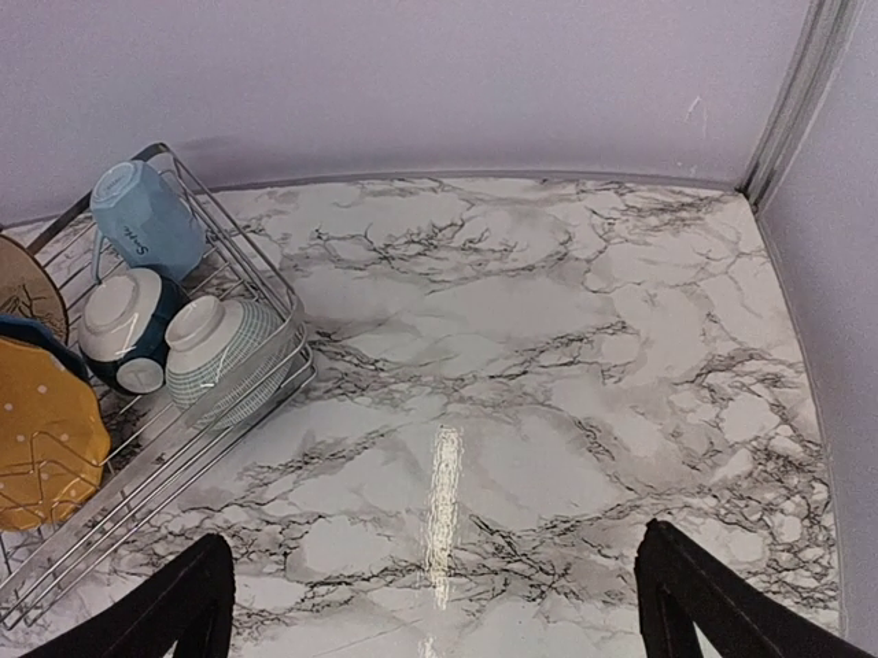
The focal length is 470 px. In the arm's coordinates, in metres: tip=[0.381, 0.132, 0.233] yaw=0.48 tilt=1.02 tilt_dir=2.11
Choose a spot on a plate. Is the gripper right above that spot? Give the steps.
Plate: at (52, 432)
Where the gripper would land: (464, 582)
Error right in the image ≈ -0.311 m
Error up in the image ≈ 0.078 m
Image right, in the arm's axes = (cos(yaw), sin(yaw)) = (cos(0.48), sin(0.48)) = (0.887, 0.462)
Image up, in the arm's axes = (-sin(yaw), cos(yaw)) = (-0.462, 0.887)
Move = error right × image right + error up × image up = -0.311 × (0.887, 0.462) + 0.078 × (-0.462, 0.887) = (-0.312, -0.074) m
Target = tip + move = (0.381, 0.132) + (-0.312, -0.074) = (0.069, 0.058) m
Distance to move = √((-0.312)² + (-0.074)²) = 0.321 m
Lined up (within 0.02 m)? 0.321 ≥ 0.02, so no
